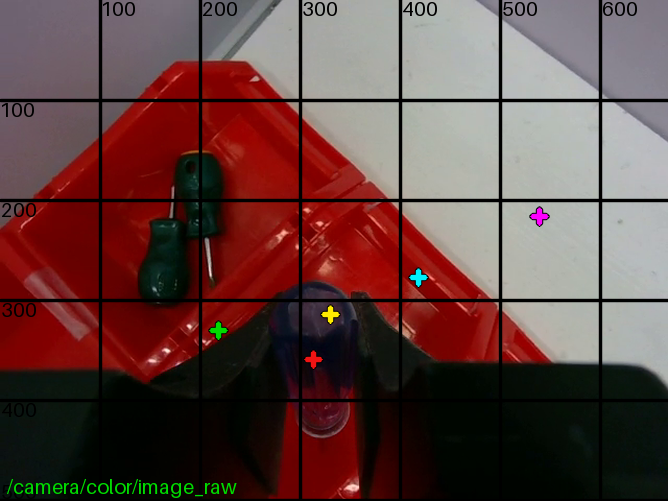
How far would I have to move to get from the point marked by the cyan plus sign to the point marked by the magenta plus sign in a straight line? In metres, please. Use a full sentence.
The direct distance between the point marked by the cyan plus sign and the point marked by the magenta plus sign works out to 0.108 meters.
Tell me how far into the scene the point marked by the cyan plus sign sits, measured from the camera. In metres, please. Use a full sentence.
The range from the camera to the point marked by the cyan plus sign is 0.268 meters.
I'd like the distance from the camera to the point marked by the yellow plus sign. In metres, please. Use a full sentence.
The depth of the point marked by the yellow plus sign is 0.101 meters.
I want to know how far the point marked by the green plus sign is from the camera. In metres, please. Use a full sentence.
The estimated depth of the point marked by the green plus sign from the camera is 0.216 meters.
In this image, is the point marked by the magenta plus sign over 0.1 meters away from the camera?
Yes
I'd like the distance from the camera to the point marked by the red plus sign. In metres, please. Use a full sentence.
The depth of the point marked by the red plus sign is 0.102 meters.
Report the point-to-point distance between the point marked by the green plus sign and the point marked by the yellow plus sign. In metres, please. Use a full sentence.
The Euclidean distance from the point marked by the green plus sign to the point marked by the yellow plus sign measures 0.133 meters.
